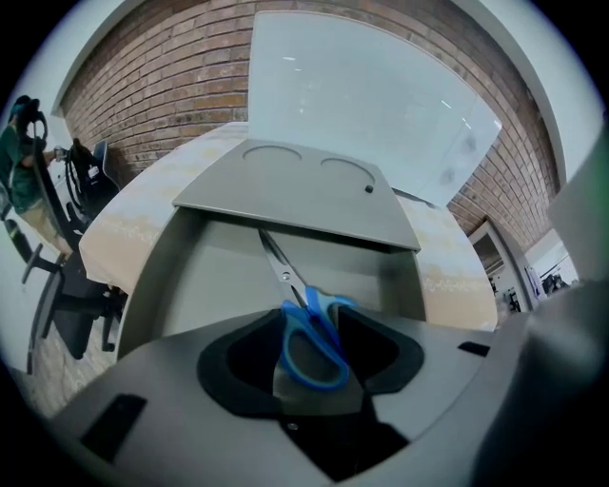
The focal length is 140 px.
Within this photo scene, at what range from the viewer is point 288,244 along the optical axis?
0.482 ft

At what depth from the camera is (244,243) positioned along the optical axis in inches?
5.48

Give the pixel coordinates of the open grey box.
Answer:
(162,277)

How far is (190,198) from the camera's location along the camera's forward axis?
0.107 metres

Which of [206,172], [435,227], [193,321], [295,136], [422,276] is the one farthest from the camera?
[435,227]

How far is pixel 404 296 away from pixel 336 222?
98mm

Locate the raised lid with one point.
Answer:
[296, 195]

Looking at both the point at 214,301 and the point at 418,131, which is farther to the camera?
the point at 418,131

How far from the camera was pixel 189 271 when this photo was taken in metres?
0.113

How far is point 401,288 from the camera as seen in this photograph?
12.5 cm

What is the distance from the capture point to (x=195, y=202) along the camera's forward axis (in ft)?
0.345

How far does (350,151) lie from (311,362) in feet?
0.952

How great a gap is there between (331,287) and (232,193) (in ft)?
0.414

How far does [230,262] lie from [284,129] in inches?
8.69

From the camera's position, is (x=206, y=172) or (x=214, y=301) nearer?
(x=214, y=301)

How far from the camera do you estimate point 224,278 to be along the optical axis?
0.384 feet

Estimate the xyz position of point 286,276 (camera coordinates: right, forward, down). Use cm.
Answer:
(-1.7, 12.7, 3.2)

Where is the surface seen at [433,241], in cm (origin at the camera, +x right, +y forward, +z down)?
(23.1, 21.1, 0.0)

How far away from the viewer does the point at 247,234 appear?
0.146 meters
